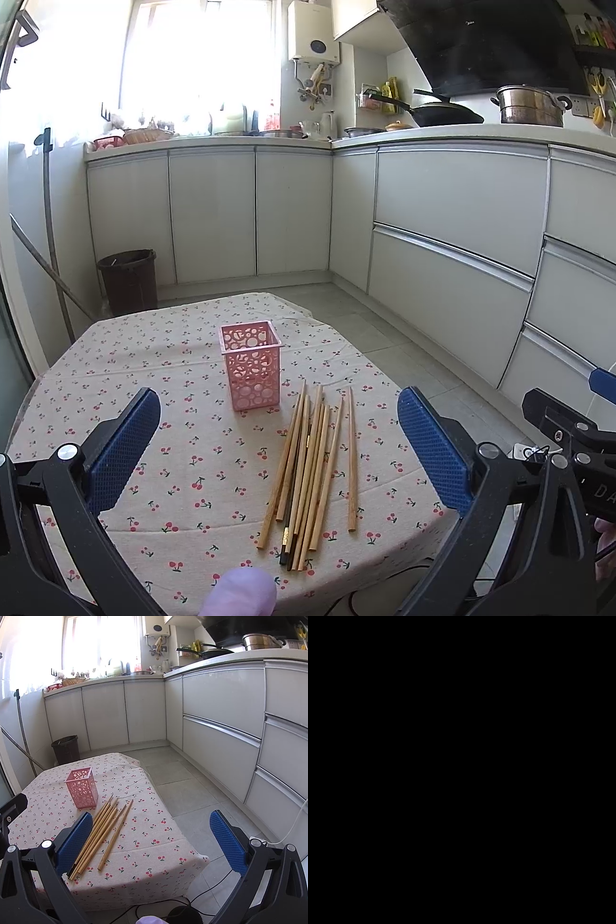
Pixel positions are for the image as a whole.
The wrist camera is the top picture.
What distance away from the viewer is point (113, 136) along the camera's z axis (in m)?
0.980

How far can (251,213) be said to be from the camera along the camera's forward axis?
4.357ft

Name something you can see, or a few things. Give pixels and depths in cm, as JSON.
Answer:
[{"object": "cherry-print tablecloth", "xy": [167, 379], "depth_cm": 42.8}, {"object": "dark bin", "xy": [128, 279], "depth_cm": 95.5}, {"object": "pink perforated holder", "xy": [251, 367], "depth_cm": 36.0}]

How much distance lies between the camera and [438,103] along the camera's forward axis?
87.3cm

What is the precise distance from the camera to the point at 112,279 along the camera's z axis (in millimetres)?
943

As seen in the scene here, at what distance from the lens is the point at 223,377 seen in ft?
1.476

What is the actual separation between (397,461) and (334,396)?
0.145m

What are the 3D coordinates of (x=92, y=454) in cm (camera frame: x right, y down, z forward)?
(-6.0, 4.2, 5.9)

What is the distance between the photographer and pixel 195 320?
0.607 metres

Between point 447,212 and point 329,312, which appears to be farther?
point 329,312

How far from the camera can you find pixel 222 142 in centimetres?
112.8

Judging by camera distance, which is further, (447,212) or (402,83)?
(402,83)

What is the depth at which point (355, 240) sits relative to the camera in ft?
4.323

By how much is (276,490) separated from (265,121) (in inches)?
79.80

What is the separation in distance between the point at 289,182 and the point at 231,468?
51.70 inches

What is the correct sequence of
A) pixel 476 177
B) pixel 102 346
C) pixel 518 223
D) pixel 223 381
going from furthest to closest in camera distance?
pixel 476 177 > pixel 518 223 > pixel 102 346 > pixel 223 381

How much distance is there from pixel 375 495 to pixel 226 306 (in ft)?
1.774

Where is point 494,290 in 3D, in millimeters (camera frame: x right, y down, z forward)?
(510, -47, 680)
